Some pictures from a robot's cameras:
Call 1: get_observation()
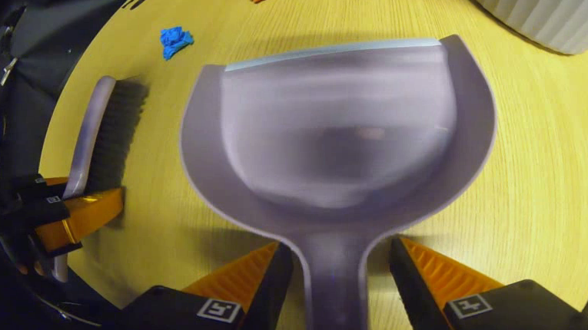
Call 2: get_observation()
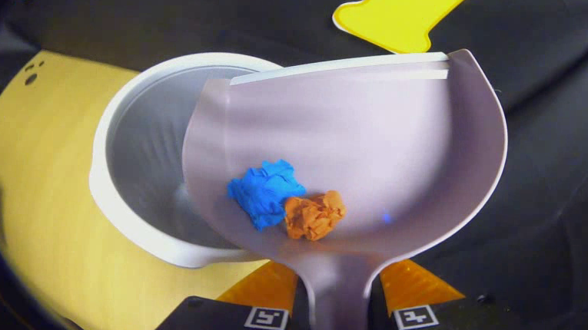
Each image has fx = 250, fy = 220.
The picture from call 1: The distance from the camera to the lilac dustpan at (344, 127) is 158 mm.
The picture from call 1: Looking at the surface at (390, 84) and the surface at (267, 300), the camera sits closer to the surface at (267, 300).
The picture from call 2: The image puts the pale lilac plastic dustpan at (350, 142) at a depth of 165 mm.
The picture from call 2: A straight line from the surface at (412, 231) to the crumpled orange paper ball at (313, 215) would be 60 mm long.
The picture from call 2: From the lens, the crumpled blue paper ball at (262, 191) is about 166 mm away.
